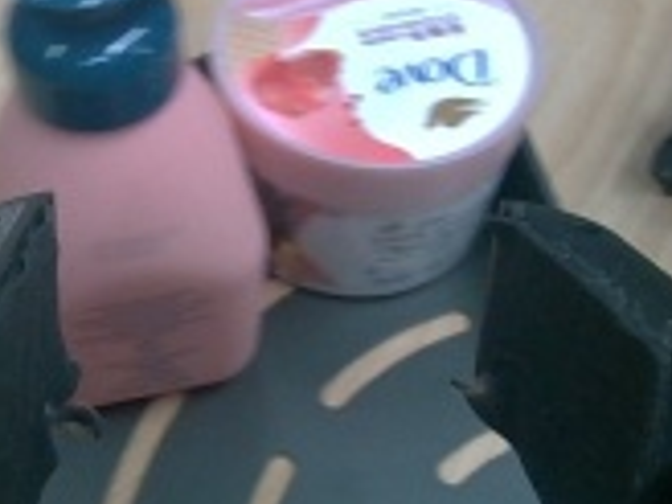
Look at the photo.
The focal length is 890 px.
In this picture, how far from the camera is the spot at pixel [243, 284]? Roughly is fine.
The depth is 23cm.
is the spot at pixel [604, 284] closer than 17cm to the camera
Yes.
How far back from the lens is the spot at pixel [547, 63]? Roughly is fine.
I'd say 37cm.
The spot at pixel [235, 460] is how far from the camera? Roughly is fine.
Somewhere near 26cm.
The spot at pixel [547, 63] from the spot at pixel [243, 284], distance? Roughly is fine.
They're about 20cm apart.
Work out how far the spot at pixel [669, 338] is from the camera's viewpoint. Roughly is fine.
The depth is 8cm.
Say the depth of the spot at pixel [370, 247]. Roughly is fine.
27cm or so.
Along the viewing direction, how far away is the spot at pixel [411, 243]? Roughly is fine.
I'd say 27cm.
